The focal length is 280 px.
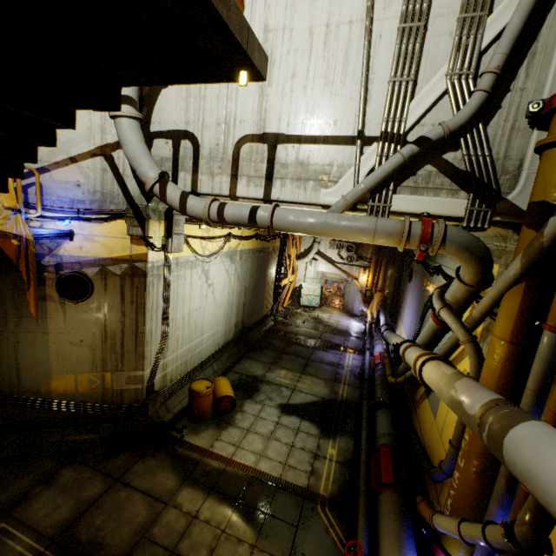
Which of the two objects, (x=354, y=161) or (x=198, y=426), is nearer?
(x=354, y=161)

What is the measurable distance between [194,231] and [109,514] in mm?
7603

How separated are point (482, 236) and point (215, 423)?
370 inches

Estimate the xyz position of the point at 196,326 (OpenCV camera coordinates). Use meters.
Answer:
(-3.07, 1.83, 10.52)

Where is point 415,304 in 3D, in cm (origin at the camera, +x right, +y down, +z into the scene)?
(643, 124, 1298)

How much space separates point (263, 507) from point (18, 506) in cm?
544

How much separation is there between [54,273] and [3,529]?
5448 mm

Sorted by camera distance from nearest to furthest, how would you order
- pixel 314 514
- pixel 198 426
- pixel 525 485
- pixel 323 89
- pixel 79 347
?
pixel 525 485
pixel 323 89
pixel 314 514
pixel 79 347
pixel 198 426

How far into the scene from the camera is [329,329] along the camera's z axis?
19.3 meters

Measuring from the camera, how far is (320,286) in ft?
78.7

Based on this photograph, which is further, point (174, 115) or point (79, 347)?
point (79, 347)

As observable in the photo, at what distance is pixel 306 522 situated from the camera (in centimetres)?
652

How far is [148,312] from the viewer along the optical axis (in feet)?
26.1

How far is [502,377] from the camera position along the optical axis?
14.8 feet

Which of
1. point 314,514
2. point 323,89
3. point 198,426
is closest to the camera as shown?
point 323,89

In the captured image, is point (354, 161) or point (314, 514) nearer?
point (354, 161)

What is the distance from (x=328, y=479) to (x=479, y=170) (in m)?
8.27

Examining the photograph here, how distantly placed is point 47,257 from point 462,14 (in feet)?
32.3

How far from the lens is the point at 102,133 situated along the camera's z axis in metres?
6.70

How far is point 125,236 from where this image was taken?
7.32m

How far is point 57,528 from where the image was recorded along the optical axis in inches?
229

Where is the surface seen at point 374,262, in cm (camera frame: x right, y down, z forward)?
(771, -121, 2214)

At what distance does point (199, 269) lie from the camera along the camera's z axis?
10.1 m
